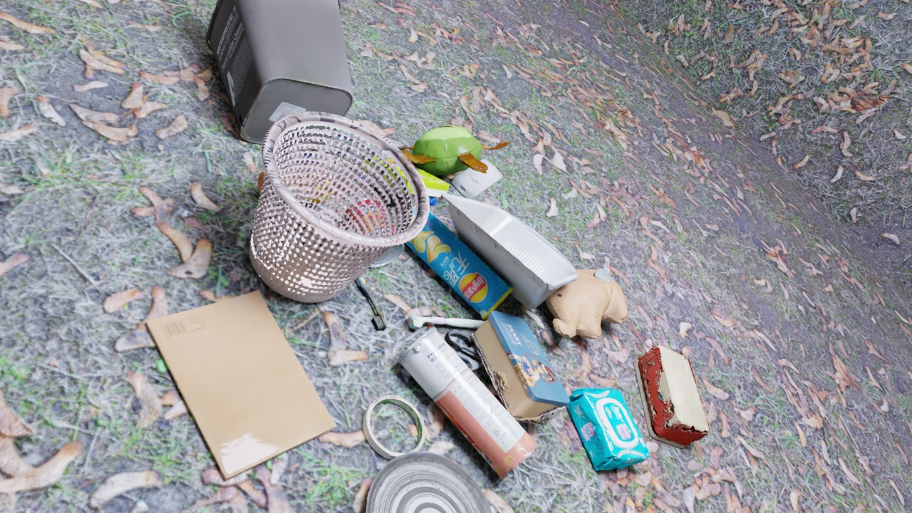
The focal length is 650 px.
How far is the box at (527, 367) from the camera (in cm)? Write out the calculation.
Edge pixels: (491, 312), (550, 418)
Real size ≈ 18.2 cm
Apparent size = √((550 − 491)² + (418 − 312)²) = 121 px
Distance from the camera = focal length × real size ÷ apparent size = 650 × 18.2 ÷ 121 = 97.8 cm
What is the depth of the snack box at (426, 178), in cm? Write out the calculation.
Edge pixels: (385, 162), (448, 188)
Real size ≈ 11.8 cm
Apparent size = √((448 − 385)² + (188 − 162)²) = 68 px
Distance from the camera = focal length × real size ÷ apparent size = 650 × 11.8 ÷ 68 = 112.8 cm
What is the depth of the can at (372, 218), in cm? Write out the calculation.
Edge pixels: (360, 200), (391, 263)
Real size ≈ 10.9 cm
Apparent size = √((391 − 360)² + (263 − 200)²) = 70 px
Distance from the camera = focal length × real size ÷ apparent size = 650 × 10.9 ÷ 70 = 101.2 cm
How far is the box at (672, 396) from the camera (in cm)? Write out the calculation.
Edge pixels: (655, 347), (684, 446)
Real size ≈ 18.4 cm
Apparent size = √((684 − 655)² + (446 − 347)²) = 103 px
Distance from the camera = focal length × real size ÷ apparent size = 650 × 18.4 ÷ 103 = 116.1 cm
